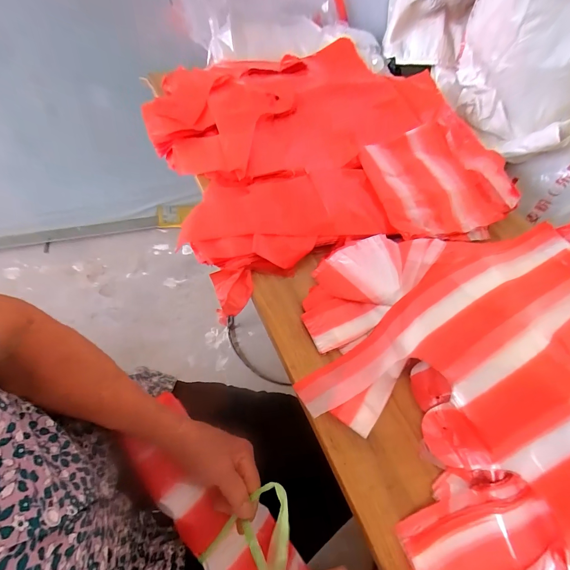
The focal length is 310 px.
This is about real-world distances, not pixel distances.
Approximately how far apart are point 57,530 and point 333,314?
30.6 centimetres

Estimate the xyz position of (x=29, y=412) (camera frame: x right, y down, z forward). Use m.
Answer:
(-0.231, 0.116, 0.269)

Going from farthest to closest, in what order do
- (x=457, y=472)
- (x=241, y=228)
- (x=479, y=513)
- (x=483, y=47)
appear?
(x=483, y=47), (x=241, y=228), (x=457, y=472), (x=479, y=513)

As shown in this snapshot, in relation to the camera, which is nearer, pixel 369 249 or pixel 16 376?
pixel 16 376

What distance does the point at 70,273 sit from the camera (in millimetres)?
849

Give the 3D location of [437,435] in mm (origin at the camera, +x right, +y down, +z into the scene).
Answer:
(153, 152, 300)

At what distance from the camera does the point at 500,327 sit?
306 mm

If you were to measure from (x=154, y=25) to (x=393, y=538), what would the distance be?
2.946 ft

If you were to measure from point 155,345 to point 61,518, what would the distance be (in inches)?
22.80

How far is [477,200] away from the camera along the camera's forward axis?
473mm

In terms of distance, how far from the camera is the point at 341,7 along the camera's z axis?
63.6 cm

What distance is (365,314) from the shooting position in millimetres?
364

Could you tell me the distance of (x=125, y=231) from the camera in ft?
3.007

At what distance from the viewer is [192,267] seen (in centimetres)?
89.8

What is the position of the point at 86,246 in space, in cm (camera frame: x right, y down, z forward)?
(-57.1, -10.9, 88.9)

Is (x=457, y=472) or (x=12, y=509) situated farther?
(x=457, y=472)

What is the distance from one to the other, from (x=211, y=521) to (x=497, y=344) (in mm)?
350

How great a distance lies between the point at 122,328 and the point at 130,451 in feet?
1.724

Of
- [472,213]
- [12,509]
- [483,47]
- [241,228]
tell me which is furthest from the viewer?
[483,47]

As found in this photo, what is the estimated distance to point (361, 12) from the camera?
2.256ft

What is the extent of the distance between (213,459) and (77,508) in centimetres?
11.6

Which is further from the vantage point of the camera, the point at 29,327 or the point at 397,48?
the point at 397,48

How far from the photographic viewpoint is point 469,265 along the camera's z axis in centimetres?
36.2
